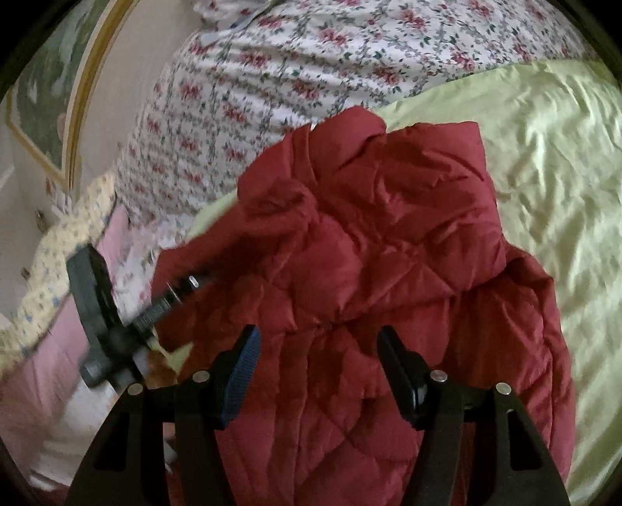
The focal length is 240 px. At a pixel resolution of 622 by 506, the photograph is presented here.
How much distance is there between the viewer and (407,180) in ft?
0.632

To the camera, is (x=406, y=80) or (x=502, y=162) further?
(x=406, y=80)

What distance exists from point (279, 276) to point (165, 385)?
0.161 meters

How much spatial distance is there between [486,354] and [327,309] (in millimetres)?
135

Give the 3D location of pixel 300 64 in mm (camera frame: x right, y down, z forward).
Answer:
(-25, -342, 298)

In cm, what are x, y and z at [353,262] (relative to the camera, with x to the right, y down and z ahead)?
(3.5, -0.4, 21.7)

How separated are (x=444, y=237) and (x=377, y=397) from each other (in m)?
0.130

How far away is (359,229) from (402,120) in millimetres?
239

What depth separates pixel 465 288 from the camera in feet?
0.475

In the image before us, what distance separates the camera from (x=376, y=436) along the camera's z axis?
0.434 feet

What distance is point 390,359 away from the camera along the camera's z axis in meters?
0.089

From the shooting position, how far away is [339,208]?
0.249 meters

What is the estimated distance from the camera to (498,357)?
103 millimetres

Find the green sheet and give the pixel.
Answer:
(544, 175)

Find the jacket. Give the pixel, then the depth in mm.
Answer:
[369, 218], 221 mm

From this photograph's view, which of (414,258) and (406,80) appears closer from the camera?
(414,258)

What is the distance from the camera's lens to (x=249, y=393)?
0.746 feet

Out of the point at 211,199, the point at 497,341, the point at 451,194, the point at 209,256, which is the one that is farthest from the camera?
the point at 211,199

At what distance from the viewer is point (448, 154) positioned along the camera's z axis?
0.167 metres
